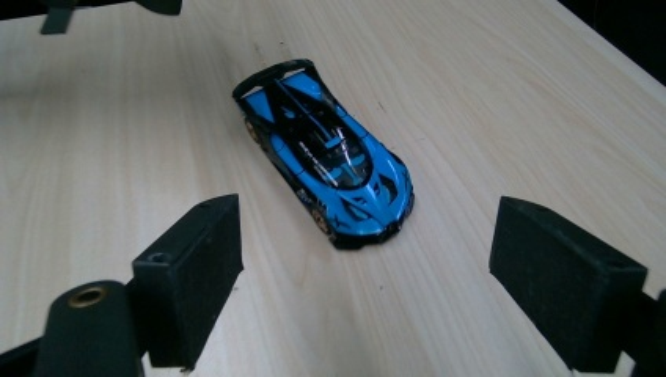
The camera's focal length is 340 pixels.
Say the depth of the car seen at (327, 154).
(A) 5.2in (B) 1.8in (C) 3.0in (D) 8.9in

(D)

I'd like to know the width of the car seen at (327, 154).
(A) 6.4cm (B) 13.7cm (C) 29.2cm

(A)

